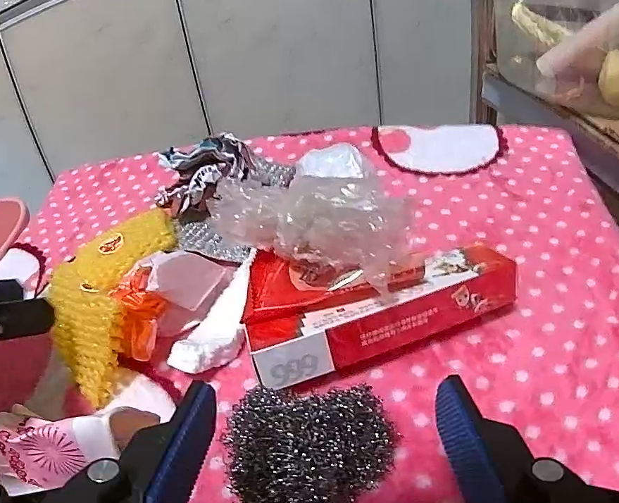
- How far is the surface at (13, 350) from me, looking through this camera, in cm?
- About 24.6 centimeters.
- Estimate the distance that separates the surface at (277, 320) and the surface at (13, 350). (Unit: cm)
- About 20.0 centimeters.
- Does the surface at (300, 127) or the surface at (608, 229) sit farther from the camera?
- The surface at (300, 127).
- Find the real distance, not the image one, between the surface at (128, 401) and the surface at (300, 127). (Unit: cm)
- About 84.5 centimeters.
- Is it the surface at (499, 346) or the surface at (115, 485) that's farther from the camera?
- The surface at (499, 346).
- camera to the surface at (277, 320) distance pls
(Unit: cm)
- About 20.2 centimeters.
